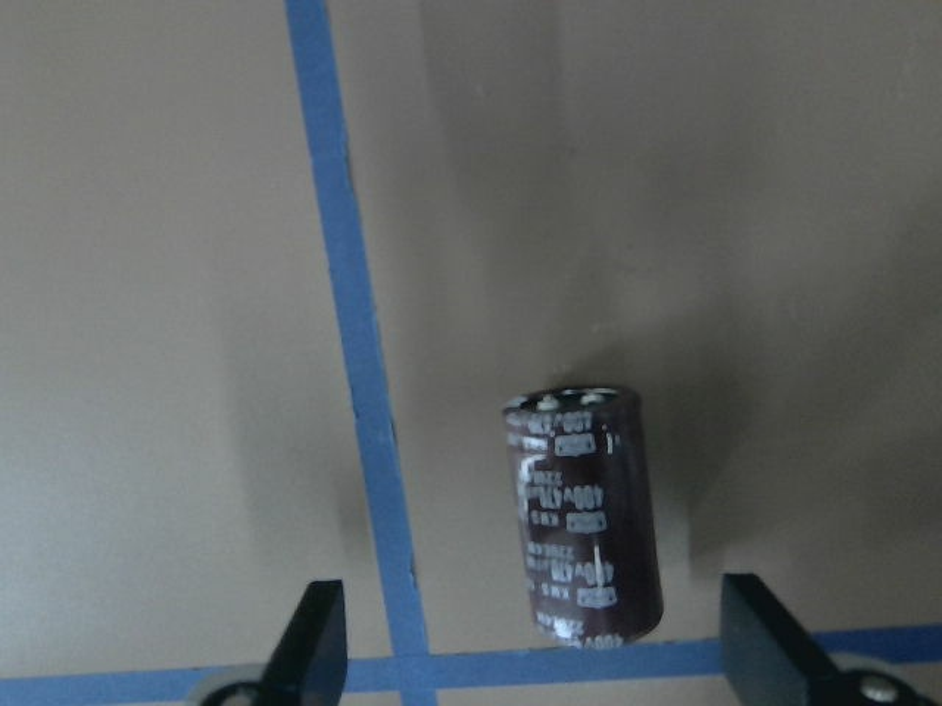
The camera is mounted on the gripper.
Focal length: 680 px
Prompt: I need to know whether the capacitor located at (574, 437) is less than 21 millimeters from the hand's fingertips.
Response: nope

